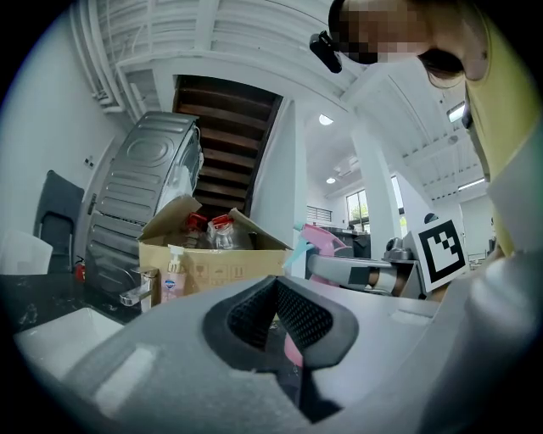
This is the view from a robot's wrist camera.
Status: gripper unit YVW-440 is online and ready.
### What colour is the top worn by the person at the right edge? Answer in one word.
Yellow

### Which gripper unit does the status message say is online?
The status message says gripper unit YVW-440 is online.

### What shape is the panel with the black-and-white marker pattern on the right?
roughly square

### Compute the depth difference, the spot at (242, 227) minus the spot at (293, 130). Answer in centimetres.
-34

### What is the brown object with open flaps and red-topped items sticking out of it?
a cardboard box

